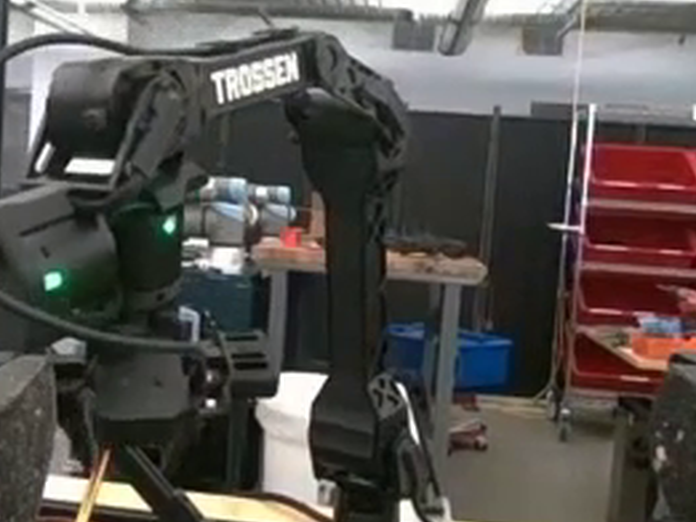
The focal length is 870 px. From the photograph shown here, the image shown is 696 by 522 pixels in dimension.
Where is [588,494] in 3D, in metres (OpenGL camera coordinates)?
(0.897, -0.882, -3.371)

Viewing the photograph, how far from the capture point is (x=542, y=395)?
4.268 metres

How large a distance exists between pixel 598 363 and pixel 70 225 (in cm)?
353.0

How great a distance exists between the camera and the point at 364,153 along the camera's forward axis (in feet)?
2.138

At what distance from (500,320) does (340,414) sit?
3641 millimetres

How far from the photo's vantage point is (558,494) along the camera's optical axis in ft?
10.961

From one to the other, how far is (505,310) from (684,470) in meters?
4.233

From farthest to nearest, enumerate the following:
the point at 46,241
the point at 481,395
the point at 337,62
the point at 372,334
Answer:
1. the point at 481,395
2. the point at 372,334
3. the point at 337,62
4. the point at 46,241

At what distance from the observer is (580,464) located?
3720mm

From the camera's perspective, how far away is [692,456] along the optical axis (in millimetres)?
99

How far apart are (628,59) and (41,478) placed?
5108 millimetres

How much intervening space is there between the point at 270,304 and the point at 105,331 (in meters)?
2.429

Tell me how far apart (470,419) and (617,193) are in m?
1.198

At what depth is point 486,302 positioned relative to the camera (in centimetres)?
428.9

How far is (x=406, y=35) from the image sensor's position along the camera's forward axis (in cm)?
486.5

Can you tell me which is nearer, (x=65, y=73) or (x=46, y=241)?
(x=46, y=241)

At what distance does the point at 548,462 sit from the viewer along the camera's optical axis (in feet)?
12.219

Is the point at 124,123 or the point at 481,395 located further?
the point at 481,395

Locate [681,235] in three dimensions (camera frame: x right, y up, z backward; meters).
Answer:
(1.453, 0.114, -3.933)

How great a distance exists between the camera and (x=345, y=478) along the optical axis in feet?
2.363

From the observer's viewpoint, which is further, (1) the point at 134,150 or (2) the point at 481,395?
(2) the point at 481,395

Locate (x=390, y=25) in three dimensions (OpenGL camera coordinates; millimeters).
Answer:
(228, 1331, -4855)

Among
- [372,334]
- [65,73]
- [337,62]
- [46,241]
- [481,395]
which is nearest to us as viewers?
[46,241]
